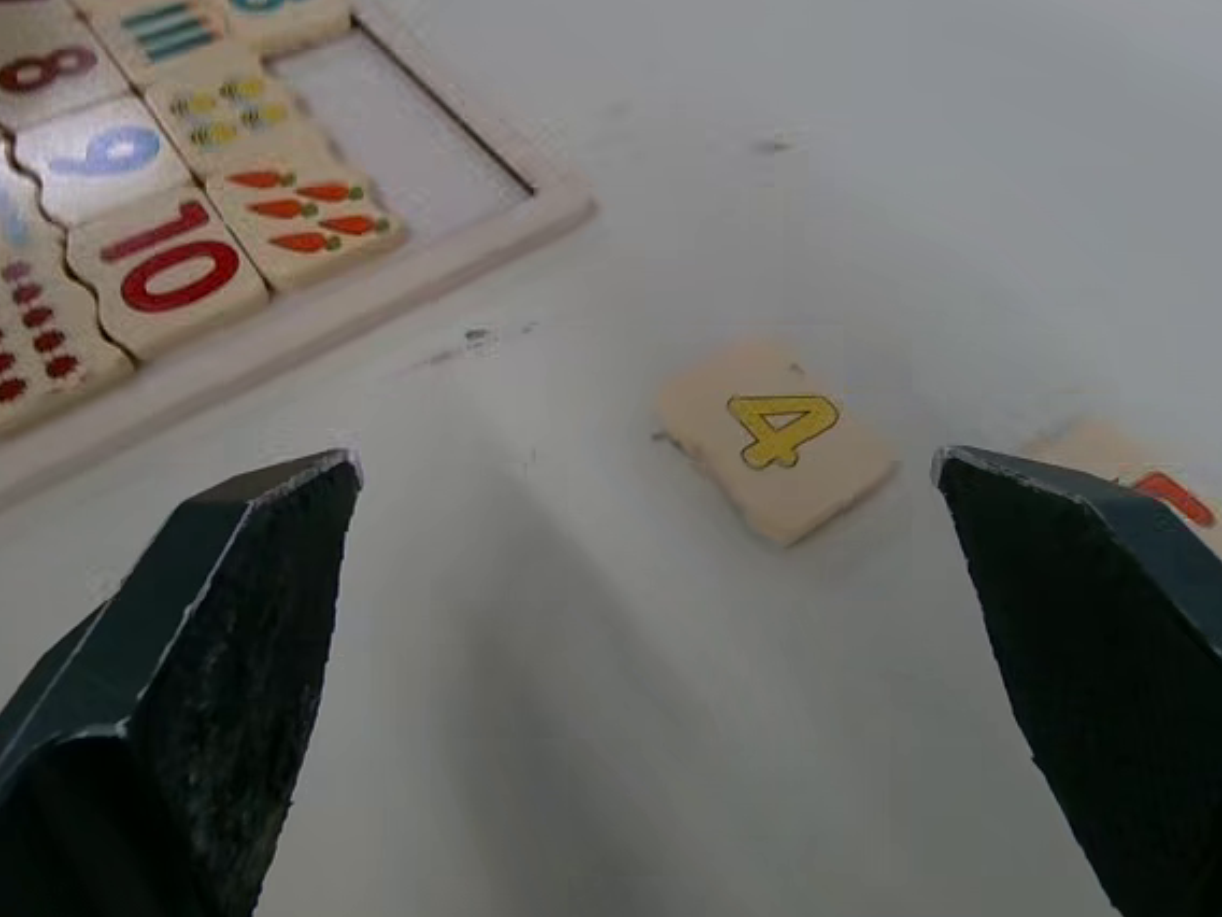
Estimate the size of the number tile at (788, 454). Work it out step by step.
Real size ≈ 3.5 cm
Edge pixels: (707, 363), (839, 510)
Size in the image = √((839 − 707)² + (510 − 363)²) = 198 px
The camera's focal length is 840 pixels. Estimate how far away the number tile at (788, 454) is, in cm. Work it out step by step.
Depth = focal length × real size / size in the image = 840 × 3.5 / 198 = 14.8 cm
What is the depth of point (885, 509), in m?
0.137
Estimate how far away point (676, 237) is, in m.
0.172
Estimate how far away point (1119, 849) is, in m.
0.070
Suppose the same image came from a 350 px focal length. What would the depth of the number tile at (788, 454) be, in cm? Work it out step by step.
Depth = focal length × real size / size in the image = 350 × 3.5 / 198 = 6.2 cm
